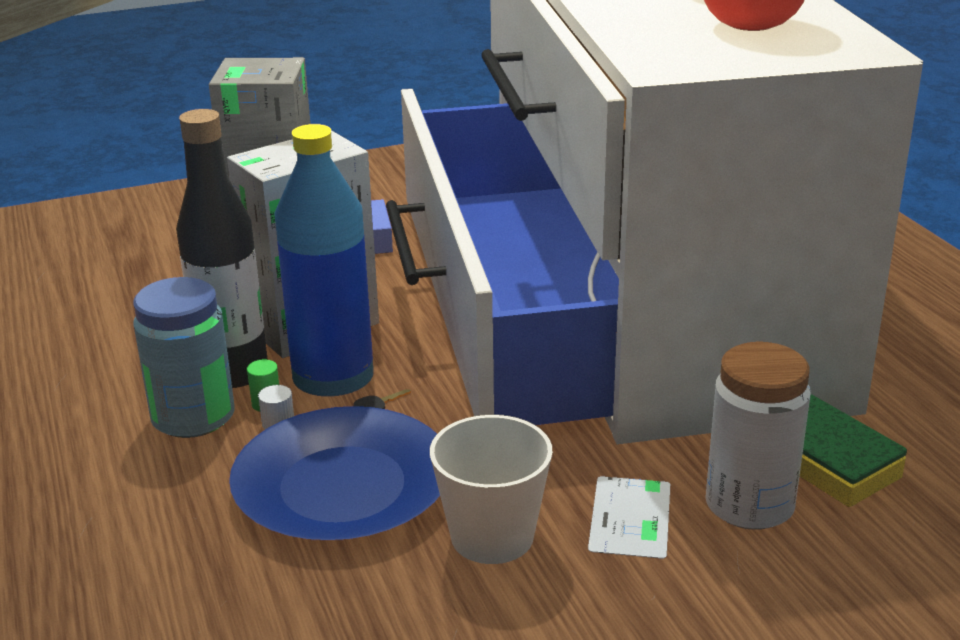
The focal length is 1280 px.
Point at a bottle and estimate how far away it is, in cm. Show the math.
Pixel: (323, 272)
Edges: (312, 124), (332, 395)
Apparent size = sqrt((332 - 312)^2 + (395 - 124)^2) = 272 px
True size: about 22.6 cm
Depth = focal length * true size / apparent size = 1280 * 22.6 / 272 = 106.4 cm
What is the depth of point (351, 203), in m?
1.00
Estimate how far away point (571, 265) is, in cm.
122.4
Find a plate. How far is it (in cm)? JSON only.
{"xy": [336, 473], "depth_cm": 96.4}
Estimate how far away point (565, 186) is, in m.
1.03
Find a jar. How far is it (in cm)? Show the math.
Pixel: (757, 435)
Edges: (750, 528), (767, 342)
Apparent size = sqrt((767 - 750)^2 + (528 - 342)^2) = 187 px
True size: about 13.2 cm
Depth = focal length * true size / apparent size = 1280 * 13.2 / 187 = 90.4 cm
